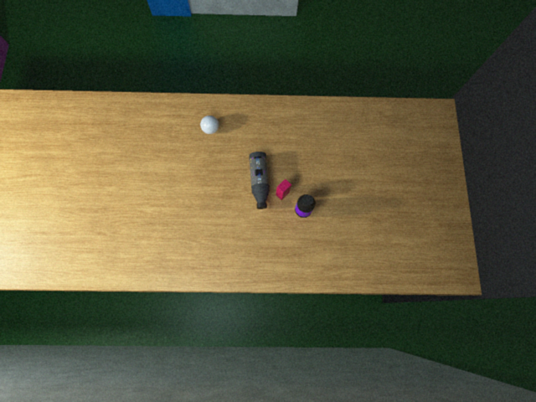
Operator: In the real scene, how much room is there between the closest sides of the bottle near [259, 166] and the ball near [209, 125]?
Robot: 5.1 in
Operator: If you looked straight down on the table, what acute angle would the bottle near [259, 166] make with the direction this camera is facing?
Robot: 9 degrees
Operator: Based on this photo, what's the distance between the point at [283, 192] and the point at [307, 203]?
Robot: 3.0 in
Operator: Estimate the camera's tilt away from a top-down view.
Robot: 16 degrees
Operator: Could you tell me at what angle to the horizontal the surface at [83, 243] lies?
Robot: 0 degrees
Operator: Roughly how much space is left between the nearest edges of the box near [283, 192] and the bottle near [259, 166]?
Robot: 0.8 in
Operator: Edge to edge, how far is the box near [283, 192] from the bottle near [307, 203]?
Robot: 1.5 in
